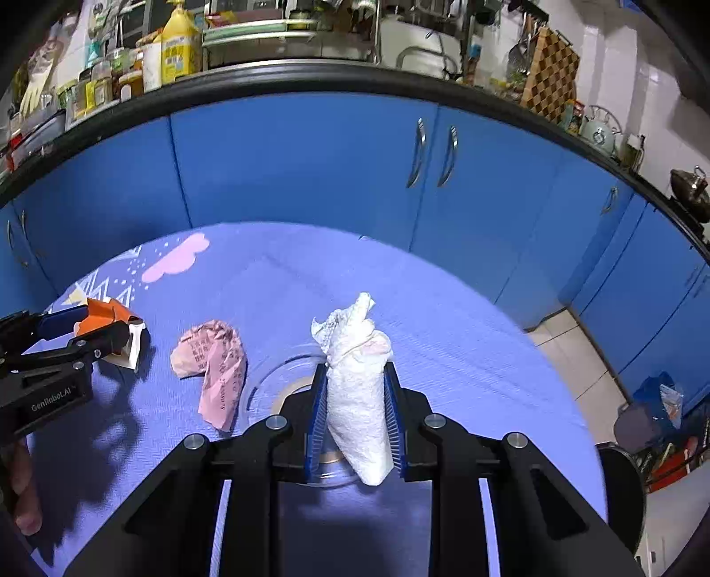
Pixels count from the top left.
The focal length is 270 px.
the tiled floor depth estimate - 90.1 cm.
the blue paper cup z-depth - Not found.
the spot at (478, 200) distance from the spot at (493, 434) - 44.9 cm.
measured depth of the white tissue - 10.8 cm.
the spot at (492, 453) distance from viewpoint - 6.4 cm.
